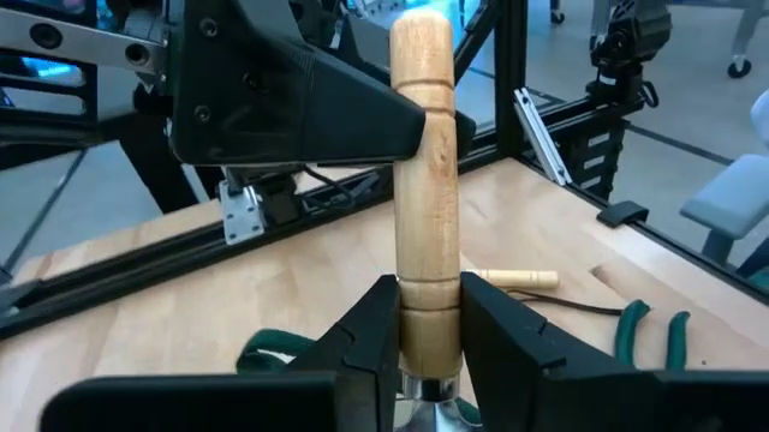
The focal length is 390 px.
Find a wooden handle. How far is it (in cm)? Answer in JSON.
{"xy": [421, 31], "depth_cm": 10.4}
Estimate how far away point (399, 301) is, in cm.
9.7
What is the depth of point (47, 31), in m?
0.11
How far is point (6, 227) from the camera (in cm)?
257.1
